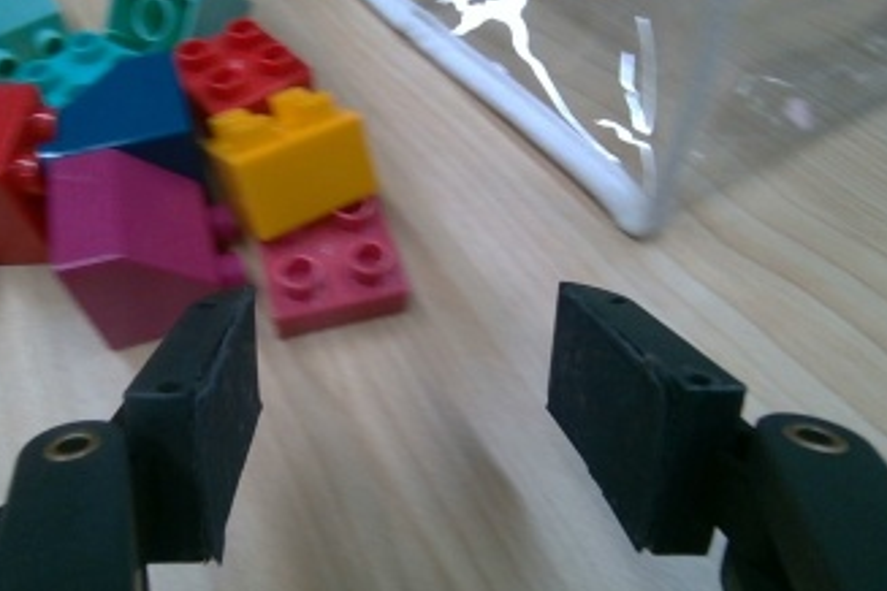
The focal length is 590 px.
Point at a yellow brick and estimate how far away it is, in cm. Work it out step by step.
Pixel: (291, 155)
Opposite edges: (224, 185), (363, 130)
Apparent size = √((363 - 224)² + (185 - 130)²) = 149 px
Physical size ≈ 3.4 cm
Depth = focal length · physical size / apparent size = 590 · 3.4 / 149 = 13.5 cm
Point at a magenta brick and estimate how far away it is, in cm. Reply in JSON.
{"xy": [139, 237], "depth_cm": 12.4}
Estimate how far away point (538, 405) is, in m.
0.128
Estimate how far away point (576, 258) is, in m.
0.149
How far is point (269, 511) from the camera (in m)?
0.116
